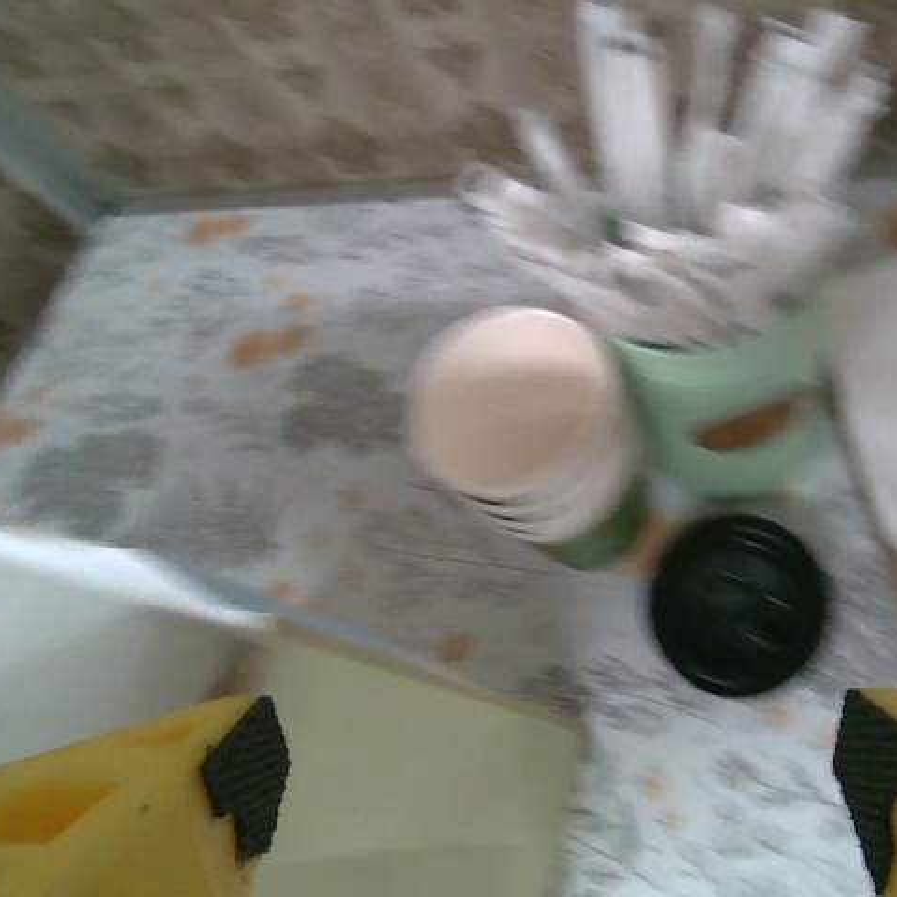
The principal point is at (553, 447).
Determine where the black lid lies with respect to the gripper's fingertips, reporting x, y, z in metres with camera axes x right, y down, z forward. (0.093, 0.043, 0.276)
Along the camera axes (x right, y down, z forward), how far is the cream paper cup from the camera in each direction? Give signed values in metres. (-0.013, -0.011, 0.300)
